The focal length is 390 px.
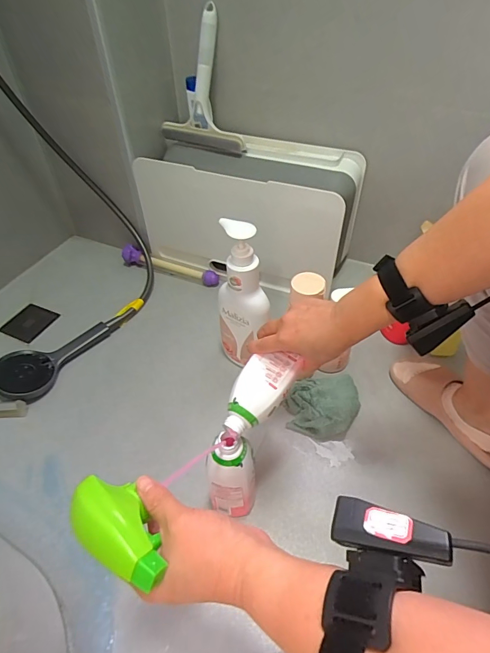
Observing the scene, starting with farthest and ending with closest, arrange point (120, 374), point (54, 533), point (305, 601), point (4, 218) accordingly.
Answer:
point (4, 218)
point (120, 374)
point (54, 533)
point (305, 601)

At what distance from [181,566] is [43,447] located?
1.795 feet

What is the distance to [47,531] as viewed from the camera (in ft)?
1.921

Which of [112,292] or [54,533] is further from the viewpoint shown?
[112,292]

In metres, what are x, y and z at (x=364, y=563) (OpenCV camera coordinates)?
(0.072, 0.142, 0.234)

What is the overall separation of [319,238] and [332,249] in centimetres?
3.4

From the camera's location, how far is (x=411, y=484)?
2.071 feet

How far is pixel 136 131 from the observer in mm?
948

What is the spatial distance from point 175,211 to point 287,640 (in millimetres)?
864

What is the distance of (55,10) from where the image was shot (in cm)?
84.5

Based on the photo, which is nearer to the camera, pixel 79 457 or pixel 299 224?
pixel 79 457

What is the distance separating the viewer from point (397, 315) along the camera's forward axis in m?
0.394

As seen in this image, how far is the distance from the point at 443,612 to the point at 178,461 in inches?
20.76

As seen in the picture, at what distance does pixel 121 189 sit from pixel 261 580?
96.9 cm

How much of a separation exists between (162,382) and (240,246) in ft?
1.103

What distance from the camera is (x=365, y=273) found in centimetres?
100.3

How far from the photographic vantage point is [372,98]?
0.743 metres

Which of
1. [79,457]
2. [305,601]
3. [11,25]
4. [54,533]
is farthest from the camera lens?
[11,25]

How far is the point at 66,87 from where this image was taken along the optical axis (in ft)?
2.858

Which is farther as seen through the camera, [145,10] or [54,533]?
[145,10]

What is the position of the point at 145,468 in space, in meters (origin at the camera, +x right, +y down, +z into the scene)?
(-0.168, 0.241, 0.659)

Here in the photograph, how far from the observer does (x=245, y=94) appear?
0.871 meters

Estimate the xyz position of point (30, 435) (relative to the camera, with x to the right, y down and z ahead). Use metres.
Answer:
(-0.393, 0.198, 0.713)
